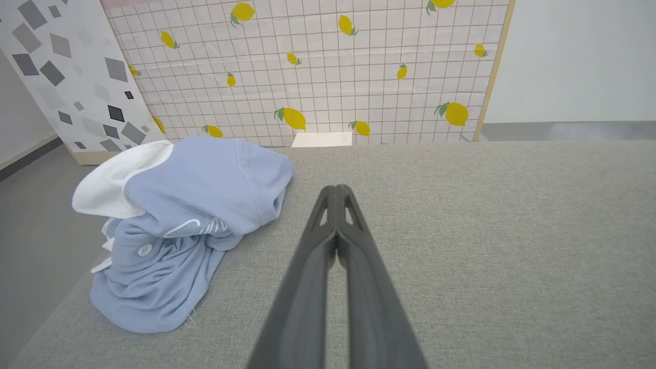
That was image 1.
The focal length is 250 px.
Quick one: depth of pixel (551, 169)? ~33.7 centimetres
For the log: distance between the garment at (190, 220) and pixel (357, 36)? ~74.0 centimetres
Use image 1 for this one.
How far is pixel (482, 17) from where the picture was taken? ~69.6 centimetres
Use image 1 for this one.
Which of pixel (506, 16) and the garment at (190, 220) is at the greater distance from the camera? pixel (506, 16)
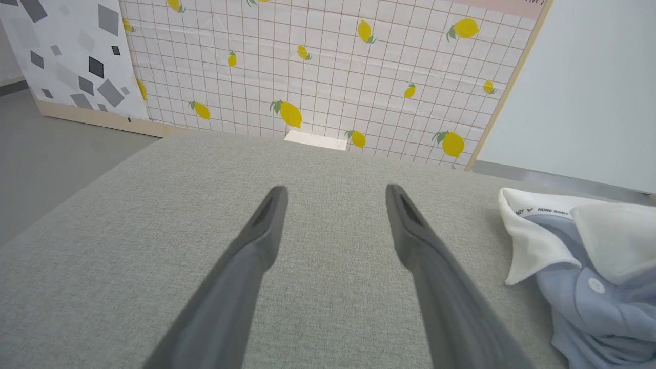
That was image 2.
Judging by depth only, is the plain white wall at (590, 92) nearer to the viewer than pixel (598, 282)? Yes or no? no
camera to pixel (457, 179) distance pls ~37.0 centimetres
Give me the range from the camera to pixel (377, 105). ~83.2 centimetres
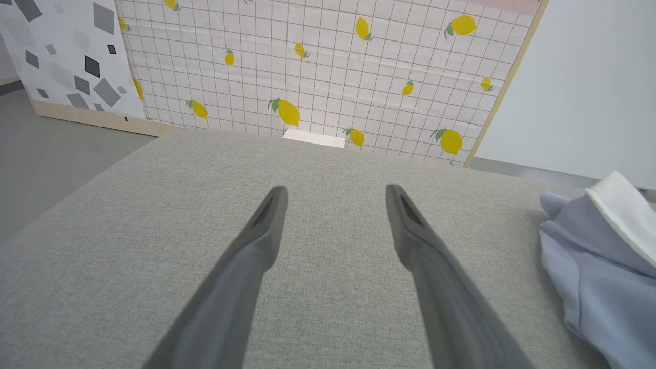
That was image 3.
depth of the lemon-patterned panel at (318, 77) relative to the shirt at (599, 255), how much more ~60.3 centimetres
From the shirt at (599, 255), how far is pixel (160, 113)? ~118.4 centimetres
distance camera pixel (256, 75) ~82.3 centimetres
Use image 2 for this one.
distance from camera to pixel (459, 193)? ~33.6 centimetres
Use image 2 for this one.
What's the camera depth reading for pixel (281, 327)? ~16.9 centimetres
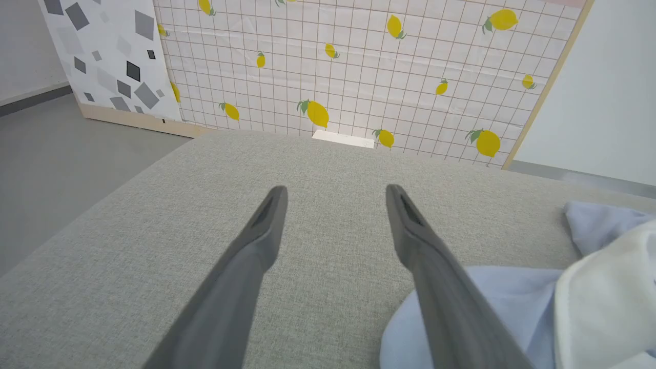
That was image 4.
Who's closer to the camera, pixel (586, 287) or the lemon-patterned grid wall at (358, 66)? pixel (586, 287)
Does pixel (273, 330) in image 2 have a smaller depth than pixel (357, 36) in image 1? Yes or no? yes
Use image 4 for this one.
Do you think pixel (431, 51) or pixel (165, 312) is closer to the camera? pixel (165, 312)
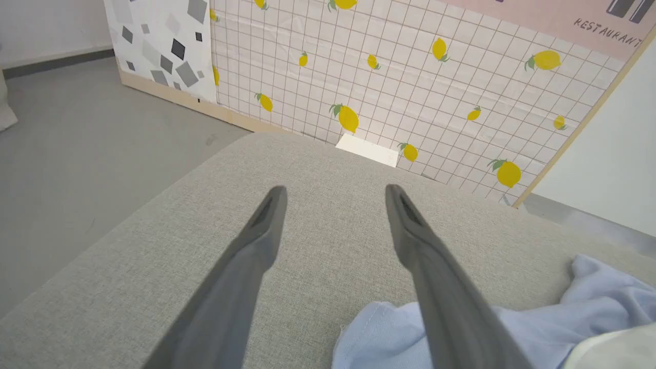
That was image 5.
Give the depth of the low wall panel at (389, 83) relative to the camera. ~80.3 centimetres
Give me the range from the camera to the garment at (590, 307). ~20.8 centimetres
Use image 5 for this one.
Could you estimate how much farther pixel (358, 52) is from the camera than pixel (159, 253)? ~54.9 centimetres
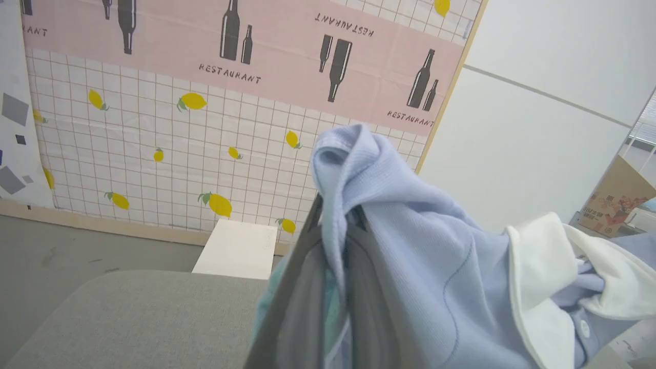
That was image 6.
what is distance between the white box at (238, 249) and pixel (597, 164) ~176.9 centimetres
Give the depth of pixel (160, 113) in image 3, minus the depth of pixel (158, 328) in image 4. 78.6 centimetres
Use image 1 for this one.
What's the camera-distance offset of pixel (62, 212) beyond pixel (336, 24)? ~19.7 centimetres
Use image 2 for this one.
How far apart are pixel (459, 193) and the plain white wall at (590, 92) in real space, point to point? ~102.0 centimetres
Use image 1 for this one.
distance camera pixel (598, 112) ~98.5 centimetres
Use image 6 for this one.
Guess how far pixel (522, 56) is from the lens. ~94.8 centimetres
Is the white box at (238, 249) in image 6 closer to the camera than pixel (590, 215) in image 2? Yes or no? no
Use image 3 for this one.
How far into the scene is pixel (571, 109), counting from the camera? ~93.1 centimetres
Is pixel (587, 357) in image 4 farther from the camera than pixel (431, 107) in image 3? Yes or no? no
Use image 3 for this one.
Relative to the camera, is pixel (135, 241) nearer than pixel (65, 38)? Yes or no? yes
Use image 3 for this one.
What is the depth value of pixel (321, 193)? ~28.6 centimetres
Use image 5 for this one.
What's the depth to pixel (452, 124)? ~81.0 centimetres
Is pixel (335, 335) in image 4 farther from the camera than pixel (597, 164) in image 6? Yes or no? no
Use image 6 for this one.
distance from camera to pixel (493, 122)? ~106.6 centimetres
